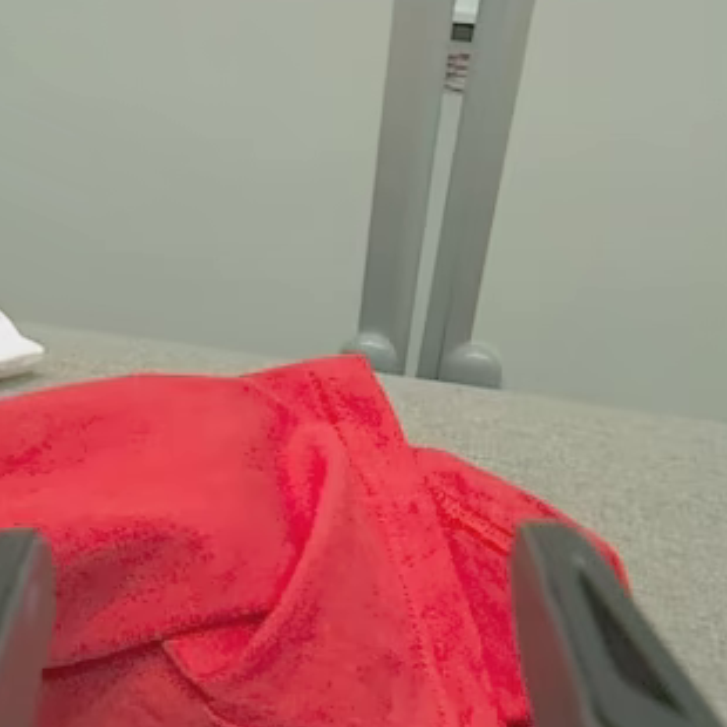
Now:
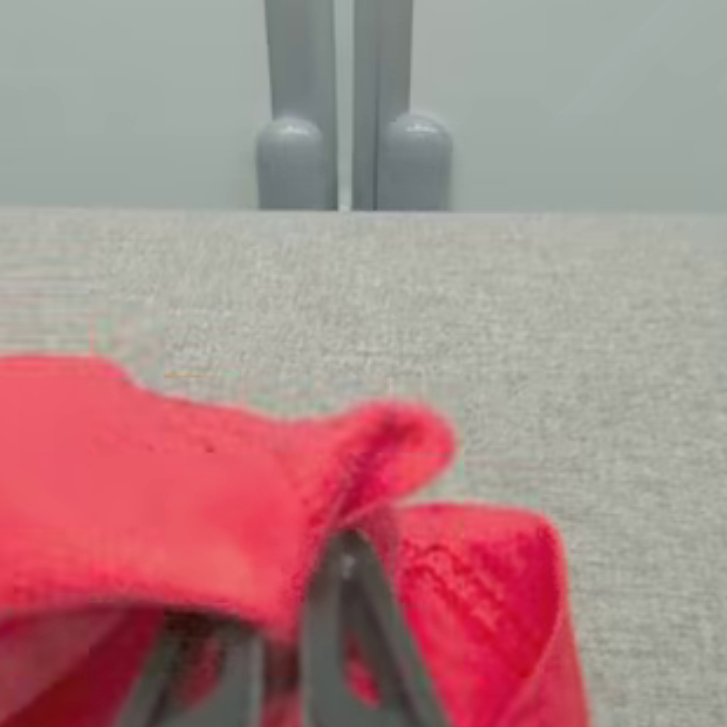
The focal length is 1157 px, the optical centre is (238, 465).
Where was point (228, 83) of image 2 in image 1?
[316, 297]
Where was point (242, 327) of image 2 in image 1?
hidden
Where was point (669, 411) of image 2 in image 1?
[690, 518]
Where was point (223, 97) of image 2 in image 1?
[319, 312]
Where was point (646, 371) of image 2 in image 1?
[673, 495]
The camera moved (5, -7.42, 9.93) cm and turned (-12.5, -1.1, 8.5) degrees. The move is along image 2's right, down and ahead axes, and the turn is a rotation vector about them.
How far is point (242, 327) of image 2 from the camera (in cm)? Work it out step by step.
Same point in image 1: hidden, so can't triangulate
Depth by eye ≈ 30.6 cm
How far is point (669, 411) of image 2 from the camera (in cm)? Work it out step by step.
Same point in image 1: (690, 518)
Lens distortion: small
With the camera's turn undone = (690, 518) rotated by (12.5, 1.1, -8.5) degrees = (709, 192)
Shift in y = 192 − 411 = -219 px
Pixels from centre = 192 − 465 = -273 px
Depth = (focal length × move down − pixels from centre × move ahead) ÷ shift = (1157 × (-7.42) − (-273) × 9.93) ÷ (-219) = (-8584.94 − (-2710.89)) ÷ (-219) = -5874.05 ÷ (-219) = 26.8 cm
